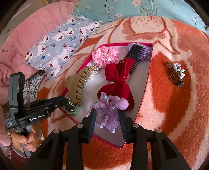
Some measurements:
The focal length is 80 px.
is the point at 64,117 further away than 500 millimeters from cam
Answer: no
From where this photo was taken, how far away is the lilac scrunchie @ 109,111, in mm? No need to be exact.
Answer: 123 millimeters
Has the red velvet bow @ 117,83 got more than 290 millimeters of space between it and the camera?
Answer: no
the bear-print pillow @ 61,49 further than 850 millimeters from cam
Answer: no
How far away does the black comb @ 137,55 sit from the point where this was shot, in mm? No need to be exact.
Answer: 191 millimeters
Give an estimate of the distance between the lilac scrunchie @ 109,111 and the bear-print pillow @ 61,49. [mm] No need to be exact.
Answer: 434 millimeters
